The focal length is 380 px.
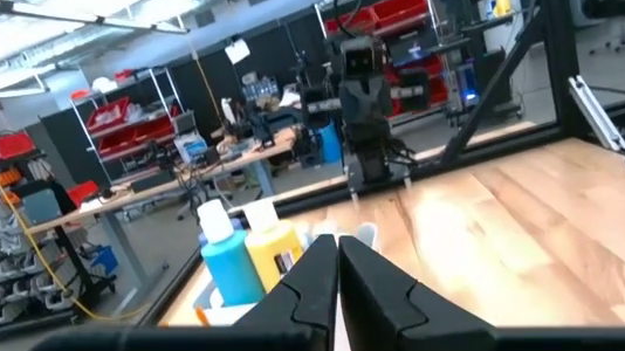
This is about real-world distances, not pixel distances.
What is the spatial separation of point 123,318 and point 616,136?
2739 millimetres

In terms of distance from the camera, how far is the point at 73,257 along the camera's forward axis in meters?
2.690

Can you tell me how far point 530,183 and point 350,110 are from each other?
0.990 feet

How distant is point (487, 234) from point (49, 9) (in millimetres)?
4602

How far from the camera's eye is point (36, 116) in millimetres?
4741

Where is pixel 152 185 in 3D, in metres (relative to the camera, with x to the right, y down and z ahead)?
(-0.975, 0.061, 2.282)

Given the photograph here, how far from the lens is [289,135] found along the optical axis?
7.593 feet

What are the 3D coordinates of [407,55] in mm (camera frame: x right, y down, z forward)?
(1030, -1298, 4175)

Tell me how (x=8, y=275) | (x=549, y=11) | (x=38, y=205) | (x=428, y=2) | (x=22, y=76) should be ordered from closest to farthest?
(x=549, y=11) < (x=38, y=205) < (x=8, y=275) < (x=428, y=2) < (x=22, y=76)

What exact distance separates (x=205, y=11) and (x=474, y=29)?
3.145 m

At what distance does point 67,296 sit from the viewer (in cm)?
252.8

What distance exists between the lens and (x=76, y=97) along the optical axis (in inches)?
186.45

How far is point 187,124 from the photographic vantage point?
430.2 cm

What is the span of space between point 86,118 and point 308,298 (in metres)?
5.631

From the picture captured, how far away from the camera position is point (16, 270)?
249.8 cm

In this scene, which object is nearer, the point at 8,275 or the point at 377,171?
the point at 377,171

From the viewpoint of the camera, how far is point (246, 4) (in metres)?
4.733

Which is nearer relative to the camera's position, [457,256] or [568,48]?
[457,256]

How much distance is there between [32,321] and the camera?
8.615 ft

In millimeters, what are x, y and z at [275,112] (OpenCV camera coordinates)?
(-227, -382, 2334)

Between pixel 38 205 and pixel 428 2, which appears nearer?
pixel 38 205

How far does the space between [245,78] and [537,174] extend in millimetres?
4493

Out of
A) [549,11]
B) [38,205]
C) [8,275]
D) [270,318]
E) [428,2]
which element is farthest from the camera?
[428,2]
